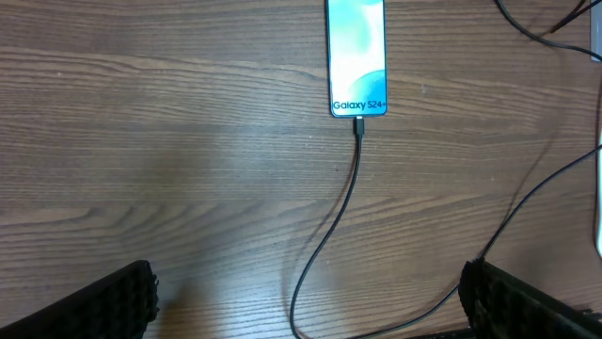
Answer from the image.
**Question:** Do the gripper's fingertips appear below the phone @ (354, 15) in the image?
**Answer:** Yes

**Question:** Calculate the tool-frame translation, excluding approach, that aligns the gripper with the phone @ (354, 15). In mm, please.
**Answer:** Right 64 mm, then up 78 mm

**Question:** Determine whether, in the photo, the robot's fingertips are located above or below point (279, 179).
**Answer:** Below

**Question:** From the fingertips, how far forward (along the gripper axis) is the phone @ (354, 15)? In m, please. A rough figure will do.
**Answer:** 0.35 m

